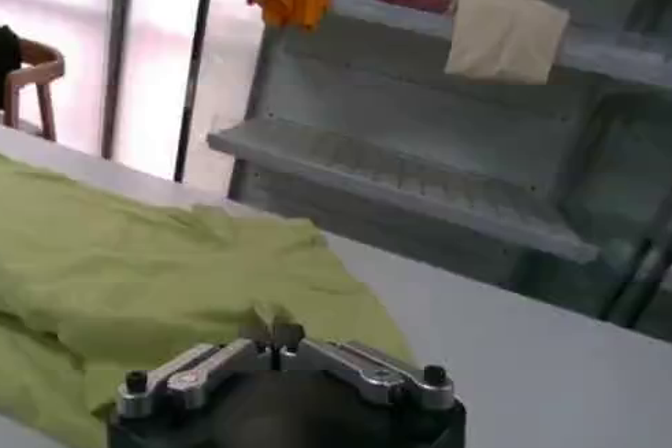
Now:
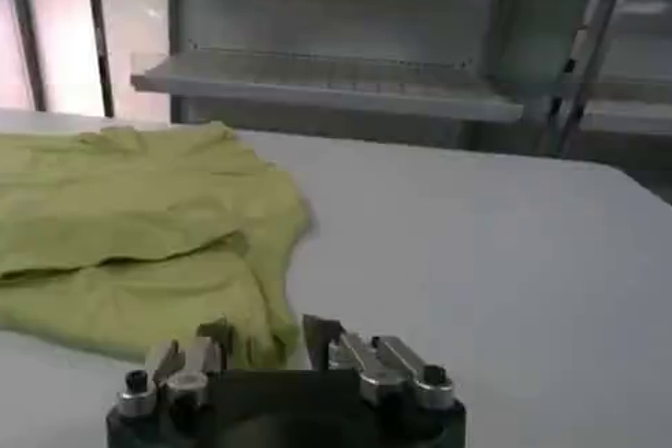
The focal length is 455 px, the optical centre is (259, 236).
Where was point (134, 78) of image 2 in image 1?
[210, 137]
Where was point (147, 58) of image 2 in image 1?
[226, 120]
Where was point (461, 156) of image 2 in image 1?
[556, 315]
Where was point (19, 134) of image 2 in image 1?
[113, 195]
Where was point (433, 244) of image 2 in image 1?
[545, 436]
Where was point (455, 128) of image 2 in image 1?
[512, 247]
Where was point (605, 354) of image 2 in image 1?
out of view
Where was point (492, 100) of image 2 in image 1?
[562, 234]
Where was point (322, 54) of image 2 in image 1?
[392, 148]
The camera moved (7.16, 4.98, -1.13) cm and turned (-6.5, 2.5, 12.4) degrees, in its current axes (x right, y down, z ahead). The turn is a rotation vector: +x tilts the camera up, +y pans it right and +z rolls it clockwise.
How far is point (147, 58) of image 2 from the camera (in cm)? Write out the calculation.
Match in image 1: (226, 120)
Lens distortion: small
Without the rotation = (226, 120) rotated by (6.5, -2.5, -12.4) degrees = (174, 75)
Shift in x = 174 - 147 = 27 px
Pixels from centre = 174 - 259 = -85 px
Depth = (focal length * move right - pixels from centre * move ahead) / shift = (455 * 7.16 - (-85) * (-1.13)) / 27 = (3257.8 - 96.05) / 27 = 3161.75 / 27 = 117.1 cm
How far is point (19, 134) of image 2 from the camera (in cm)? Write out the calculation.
Match in image 1: (113, 195)
Lens distortion: small
Without the rotation = (113, 195) rotated by (6.5, -2.5, -12.4) degrees = (78, 177)
Shift in x = 78 - 19 = 59 px
Pixels from centre = 78 - 259 = -181 px
Depth = (focal length * move right - pixels from centre * move ahead) / shift = (455 * 7.16 - (-181) * (-1.13)) / 59 = (3257.8 - 204.53) / 59 = 3053.27 / 59 = 51.8 cm
